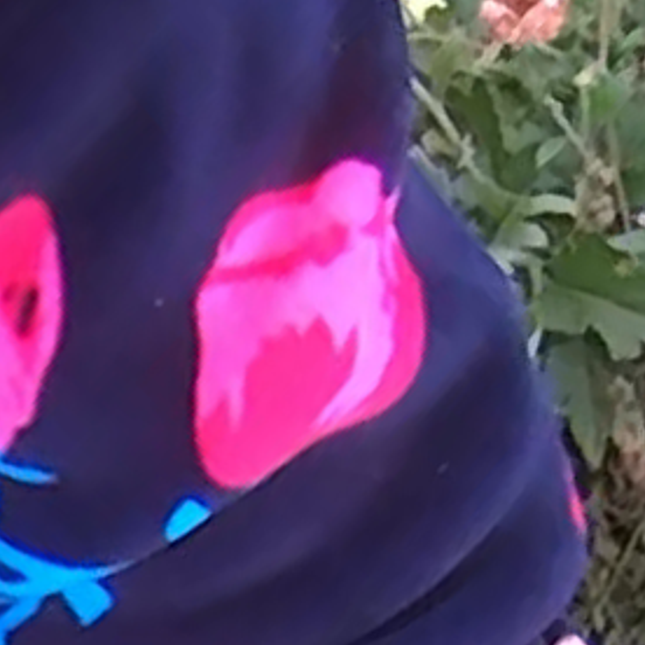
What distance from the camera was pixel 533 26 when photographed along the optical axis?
43.4 cm

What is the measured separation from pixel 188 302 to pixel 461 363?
0.137 ft

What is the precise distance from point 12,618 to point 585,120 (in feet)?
0.86

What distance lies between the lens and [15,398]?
0.564ft

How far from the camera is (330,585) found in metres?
0.19

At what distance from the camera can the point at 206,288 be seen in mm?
178

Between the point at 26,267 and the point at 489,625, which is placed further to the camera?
the point at 489,625

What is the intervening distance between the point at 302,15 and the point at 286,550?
65 millimetres

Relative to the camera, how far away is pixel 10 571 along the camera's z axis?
0.628 ft

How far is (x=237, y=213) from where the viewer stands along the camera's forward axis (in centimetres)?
17.6

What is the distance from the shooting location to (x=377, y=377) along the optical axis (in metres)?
0.18

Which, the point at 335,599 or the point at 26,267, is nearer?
the point at 26,267

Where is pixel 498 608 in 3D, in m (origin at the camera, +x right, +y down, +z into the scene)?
(0.023, 0.037, 0.201)

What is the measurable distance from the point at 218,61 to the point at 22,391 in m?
0.04

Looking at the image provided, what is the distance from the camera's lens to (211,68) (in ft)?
0.56

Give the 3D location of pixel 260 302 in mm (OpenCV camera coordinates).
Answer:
(-7, -2, 176)

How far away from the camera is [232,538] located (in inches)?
7.70

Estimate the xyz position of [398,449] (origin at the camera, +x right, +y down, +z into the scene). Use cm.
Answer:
(1.0, 1.6, 19.6)
